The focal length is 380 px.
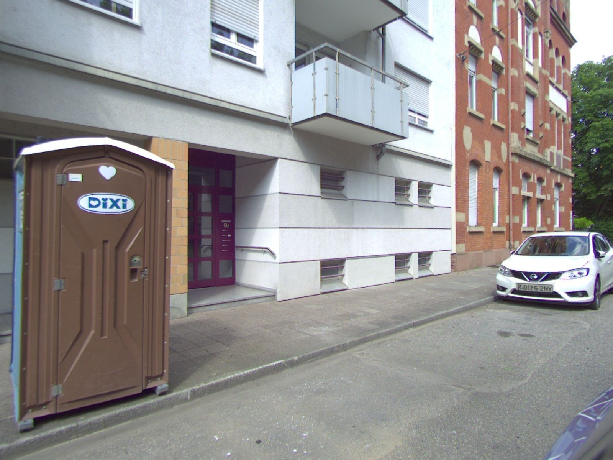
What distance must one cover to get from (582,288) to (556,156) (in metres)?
17.3

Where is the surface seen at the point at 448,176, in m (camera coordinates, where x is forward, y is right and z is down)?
(12.83, 4.67, -1.70)

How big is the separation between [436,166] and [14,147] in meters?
10.9

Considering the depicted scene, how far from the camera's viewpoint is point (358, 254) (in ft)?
31.0

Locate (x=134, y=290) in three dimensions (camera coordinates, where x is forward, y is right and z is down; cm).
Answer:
(687, -318, 107)

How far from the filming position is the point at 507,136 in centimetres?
1640

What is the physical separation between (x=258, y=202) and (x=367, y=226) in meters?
3.00

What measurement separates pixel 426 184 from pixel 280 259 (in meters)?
6.48

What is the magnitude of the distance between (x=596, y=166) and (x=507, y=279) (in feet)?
117

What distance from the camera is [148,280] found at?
5.97 m

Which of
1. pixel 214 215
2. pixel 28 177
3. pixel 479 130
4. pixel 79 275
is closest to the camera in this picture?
pixel 28 177

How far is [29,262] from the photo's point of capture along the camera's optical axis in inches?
109

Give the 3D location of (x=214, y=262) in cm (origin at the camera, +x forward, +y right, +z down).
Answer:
(837, -206, 68)

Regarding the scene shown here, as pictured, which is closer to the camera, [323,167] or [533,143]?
[323,167]

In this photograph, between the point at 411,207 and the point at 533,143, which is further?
the point at 533,143

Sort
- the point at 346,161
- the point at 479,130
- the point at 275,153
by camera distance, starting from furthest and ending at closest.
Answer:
the point at 479,130 → the point at 346,161 → the point at 275,153

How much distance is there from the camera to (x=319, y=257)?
334 inches

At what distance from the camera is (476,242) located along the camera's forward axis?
14.2 metres

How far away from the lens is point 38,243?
276 centimetres

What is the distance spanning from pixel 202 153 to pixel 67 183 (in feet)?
17.8

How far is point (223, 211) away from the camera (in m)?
9.25

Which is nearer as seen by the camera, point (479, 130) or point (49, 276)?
point (49, 276)

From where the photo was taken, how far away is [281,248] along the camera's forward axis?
768 cm
